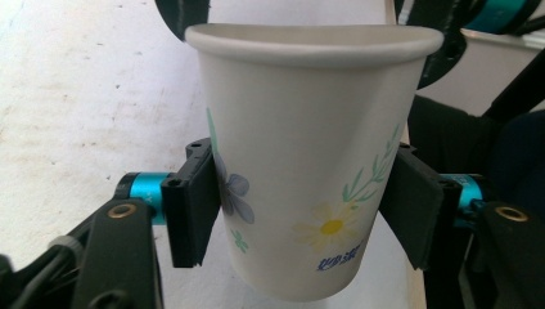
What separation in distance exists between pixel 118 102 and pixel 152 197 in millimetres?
146

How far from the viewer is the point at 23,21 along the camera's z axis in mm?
221

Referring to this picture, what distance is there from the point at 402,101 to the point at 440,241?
3.6 cm

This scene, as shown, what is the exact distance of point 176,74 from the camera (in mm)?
204

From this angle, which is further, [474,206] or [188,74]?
[188,74]

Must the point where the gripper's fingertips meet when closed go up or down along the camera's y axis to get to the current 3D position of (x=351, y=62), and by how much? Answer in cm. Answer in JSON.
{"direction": "up", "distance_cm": 2.3}

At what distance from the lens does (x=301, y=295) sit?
89 mm

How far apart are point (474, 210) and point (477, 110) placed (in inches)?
43.56

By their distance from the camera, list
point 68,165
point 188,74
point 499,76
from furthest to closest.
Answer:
1. point 499,76
2. point 188,74
3. point 68,165

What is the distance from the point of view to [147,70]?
0.205m

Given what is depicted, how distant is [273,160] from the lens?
65 mm

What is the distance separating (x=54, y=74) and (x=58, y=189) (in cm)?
9.2

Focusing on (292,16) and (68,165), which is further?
(292,16)

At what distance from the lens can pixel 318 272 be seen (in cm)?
8.4

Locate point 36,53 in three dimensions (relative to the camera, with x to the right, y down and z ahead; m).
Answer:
(-0.178, -0.075, 0.209)

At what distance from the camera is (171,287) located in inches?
5.80

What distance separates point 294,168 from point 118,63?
0.652 ft

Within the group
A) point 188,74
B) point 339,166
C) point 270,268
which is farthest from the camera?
point 188,74

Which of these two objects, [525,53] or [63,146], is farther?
[525,53]

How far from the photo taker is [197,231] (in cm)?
7.6

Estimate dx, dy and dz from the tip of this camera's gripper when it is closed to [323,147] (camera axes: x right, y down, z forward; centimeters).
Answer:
(0.1, -0.8, -5.1)

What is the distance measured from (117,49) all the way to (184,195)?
19.4cm

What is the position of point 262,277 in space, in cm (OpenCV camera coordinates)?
(-0.3, 4.0, 8.9)

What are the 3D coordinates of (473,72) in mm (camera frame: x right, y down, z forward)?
(737, -293, 1008)

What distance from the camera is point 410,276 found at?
15.3cm

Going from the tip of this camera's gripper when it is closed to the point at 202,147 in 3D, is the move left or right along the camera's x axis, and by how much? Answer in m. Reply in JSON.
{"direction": "left", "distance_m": 0.034}

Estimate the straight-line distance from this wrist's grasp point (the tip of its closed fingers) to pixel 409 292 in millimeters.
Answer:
101
